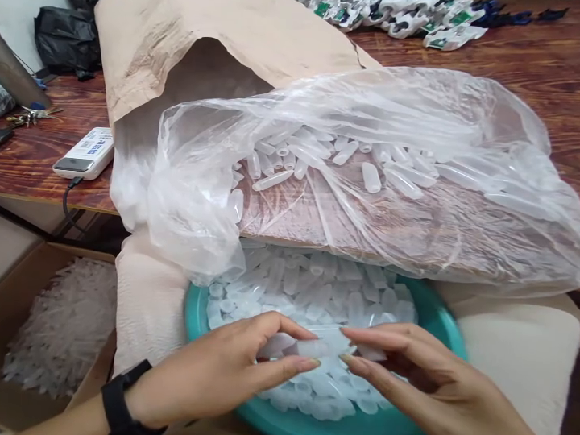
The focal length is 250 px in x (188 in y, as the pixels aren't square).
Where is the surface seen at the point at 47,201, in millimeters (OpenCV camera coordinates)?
(-355, -29, 292)

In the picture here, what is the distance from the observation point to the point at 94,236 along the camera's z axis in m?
0.888

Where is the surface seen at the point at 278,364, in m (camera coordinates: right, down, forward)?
(-0.013, 0.163, 0.232)

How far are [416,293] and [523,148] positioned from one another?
275 mm

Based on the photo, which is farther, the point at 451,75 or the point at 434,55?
the point at 434,55

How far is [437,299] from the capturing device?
15.23 inches

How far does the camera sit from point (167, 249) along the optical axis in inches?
9.92

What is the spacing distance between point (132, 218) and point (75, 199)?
0.440 ft

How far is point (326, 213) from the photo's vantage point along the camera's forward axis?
1.159 ft

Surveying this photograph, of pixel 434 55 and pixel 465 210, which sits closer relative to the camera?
pixel 465 210

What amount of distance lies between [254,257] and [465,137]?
34.1 centimetres

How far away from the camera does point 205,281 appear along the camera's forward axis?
0.310 metres

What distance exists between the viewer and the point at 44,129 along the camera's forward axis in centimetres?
38.5

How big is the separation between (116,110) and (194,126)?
3.90 inches

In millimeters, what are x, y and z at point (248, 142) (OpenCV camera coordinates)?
(-44, -110, 275)

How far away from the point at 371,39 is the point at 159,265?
3.086ft

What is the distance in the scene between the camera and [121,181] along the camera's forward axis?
272 mm

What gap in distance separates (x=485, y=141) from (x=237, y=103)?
1.216 ft

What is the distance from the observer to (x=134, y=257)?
0.981 feet

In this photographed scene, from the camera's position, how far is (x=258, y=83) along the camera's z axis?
36.0cm

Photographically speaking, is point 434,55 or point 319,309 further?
point 434,55
